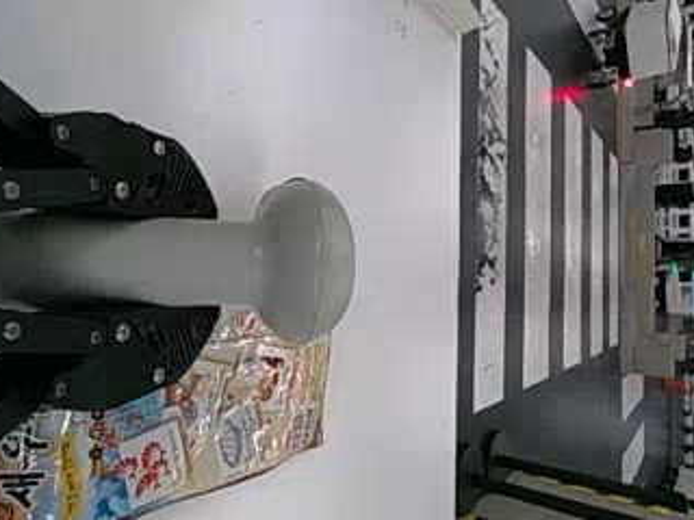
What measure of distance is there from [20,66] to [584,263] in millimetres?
4619

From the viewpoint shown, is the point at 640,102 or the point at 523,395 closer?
the point at 523,395

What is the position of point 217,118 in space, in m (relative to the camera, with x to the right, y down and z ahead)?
(-0.088, -0.098, 0.326)

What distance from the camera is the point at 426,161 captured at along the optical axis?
1.784ft

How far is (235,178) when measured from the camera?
33.7 centimetres

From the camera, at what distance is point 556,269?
3525 millimetres

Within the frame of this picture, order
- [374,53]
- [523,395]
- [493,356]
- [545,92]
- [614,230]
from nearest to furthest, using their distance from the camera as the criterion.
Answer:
[374,53]
[493,356]
[523,395]
[545,92]
[614,230]

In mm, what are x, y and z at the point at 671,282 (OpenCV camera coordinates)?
(5376, 378, 7551)

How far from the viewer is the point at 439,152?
22.37 inches

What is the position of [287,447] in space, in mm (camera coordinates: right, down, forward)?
(-39, 124, 312)

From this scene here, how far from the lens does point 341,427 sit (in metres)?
0.42

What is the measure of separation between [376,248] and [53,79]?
0.969ft

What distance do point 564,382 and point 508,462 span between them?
4.936 feet

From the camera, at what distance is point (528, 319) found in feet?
9.92

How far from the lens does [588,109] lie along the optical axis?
4413mm

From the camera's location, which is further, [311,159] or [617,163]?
[617,163]

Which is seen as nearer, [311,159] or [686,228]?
[311,159]

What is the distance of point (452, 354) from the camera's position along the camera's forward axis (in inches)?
23.04

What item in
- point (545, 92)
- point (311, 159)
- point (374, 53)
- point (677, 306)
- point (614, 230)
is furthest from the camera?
point (677, 306)

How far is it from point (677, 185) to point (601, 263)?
4.14 meters

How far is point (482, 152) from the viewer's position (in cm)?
248.6

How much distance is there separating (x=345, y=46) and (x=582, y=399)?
14.835ft

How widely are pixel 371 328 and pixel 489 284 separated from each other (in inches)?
86.58
